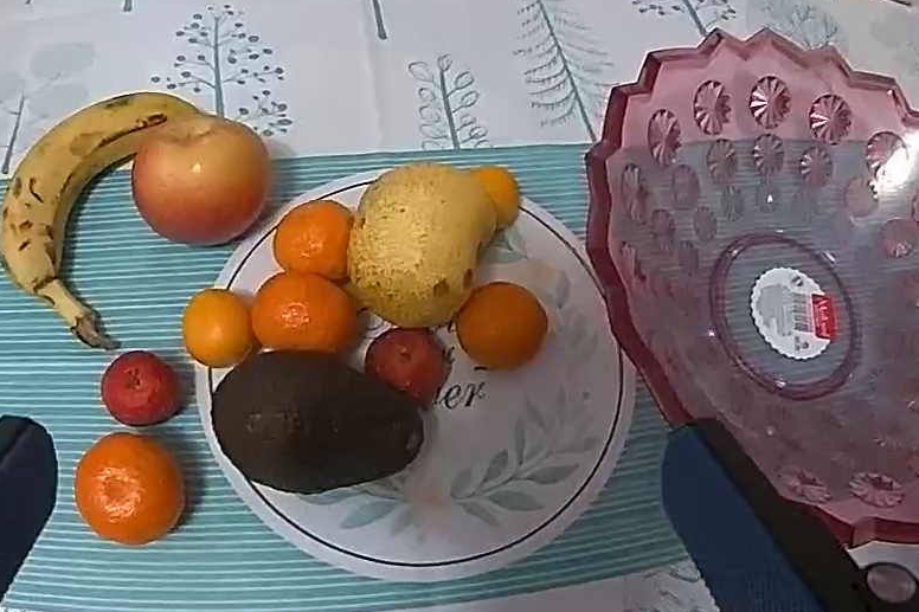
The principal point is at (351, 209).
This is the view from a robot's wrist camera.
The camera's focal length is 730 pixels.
Roughly where is the avocado relative to the camera, in millimeters? Use x right, y down, z forward for the axes and give x, y, z. Answer: (-13, 76, 261)
position of the pear wrt camera, x right, y down, z forward, units millimeters? Answer: (28, 11, 286)
Assuming the axes x right, y down, z forward, what is the location of the banana in millimeters relative to the camera? Answer: (-146, -10, 354)
What is the camera-relative position of the apple, in millimeters, with the axes x right, y down, z forward? Answer: (-67, -16, 317)
